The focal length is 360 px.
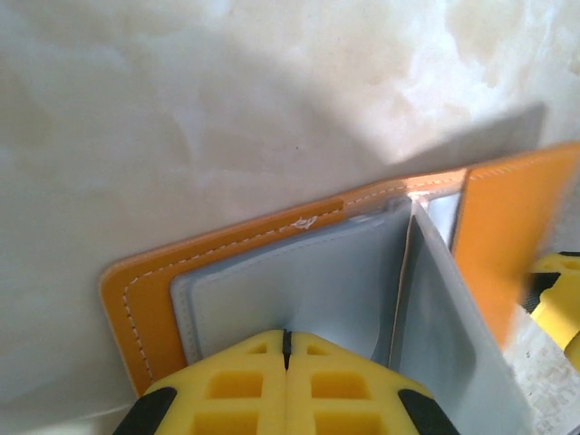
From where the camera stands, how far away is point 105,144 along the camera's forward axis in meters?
0.061

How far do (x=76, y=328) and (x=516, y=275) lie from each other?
16.4 cm

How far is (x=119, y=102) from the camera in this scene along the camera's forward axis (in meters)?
0.059

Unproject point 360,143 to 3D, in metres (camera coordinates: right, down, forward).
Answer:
(0.020, -0.020, 0.091)

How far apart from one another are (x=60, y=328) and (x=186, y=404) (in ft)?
0.099

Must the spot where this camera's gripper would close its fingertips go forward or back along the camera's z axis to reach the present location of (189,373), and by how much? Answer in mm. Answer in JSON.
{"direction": "back", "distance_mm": 25}

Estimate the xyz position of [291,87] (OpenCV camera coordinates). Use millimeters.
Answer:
(2, -28, 75)

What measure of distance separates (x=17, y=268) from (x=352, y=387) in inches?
2.58

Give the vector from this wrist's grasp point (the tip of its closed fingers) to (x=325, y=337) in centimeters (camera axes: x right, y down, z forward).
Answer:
(1.2, 0.1, 1.2)

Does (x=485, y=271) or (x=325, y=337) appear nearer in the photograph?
(x=325, y=337)

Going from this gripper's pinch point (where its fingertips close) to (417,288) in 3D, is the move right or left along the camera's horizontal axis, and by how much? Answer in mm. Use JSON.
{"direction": "right", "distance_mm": 39}

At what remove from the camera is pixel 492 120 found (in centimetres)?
11.9

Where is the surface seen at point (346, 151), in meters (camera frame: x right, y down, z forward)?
(0.016, -0.017, 0.090)

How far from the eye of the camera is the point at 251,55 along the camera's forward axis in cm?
6.8

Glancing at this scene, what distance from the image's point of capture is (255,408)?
0.192ft

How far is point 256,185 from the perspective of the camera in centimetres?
8.0

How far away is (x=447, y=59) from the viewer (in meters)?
0.097

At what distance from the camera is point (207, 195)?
7.4 cm

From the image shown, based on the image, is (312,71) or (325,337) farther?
(325,337)

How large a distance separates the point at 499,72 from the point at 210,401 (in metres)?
0.123

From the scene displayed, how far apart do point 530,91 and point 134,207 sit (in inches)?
5.36

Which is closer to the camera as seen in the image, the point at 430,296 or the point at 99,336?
the point at 99,336

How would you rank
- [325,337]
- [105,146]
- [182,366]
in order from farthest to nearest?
[325,337] → [182,366] → [105,146]

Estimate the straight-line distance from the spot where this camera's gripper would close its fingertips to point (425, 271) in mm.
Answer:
44

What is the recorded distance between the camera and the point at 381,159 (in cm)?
9.7

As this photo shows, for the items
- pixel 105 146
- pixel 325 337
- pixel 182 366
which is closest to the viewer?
pixel 105 146

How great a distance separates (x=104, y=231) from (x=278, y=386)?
0.141 feet
